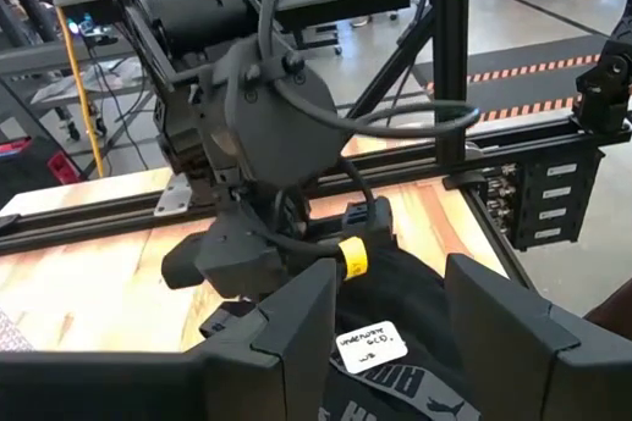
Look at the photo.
What would a ruler say the tag located at column 369, row 345 is, lengthwise, in cm? Reply in plain English. Answer: Measured along its longest side, the tag located at column 369, row 345 is about 5 cm.
how far away is the tag located at column 369, row 345 from the camera in this shot
In cm, please. Reply in plain English. Answer: The camera depth at the tag located at column 369, row 345 is 33 cm.
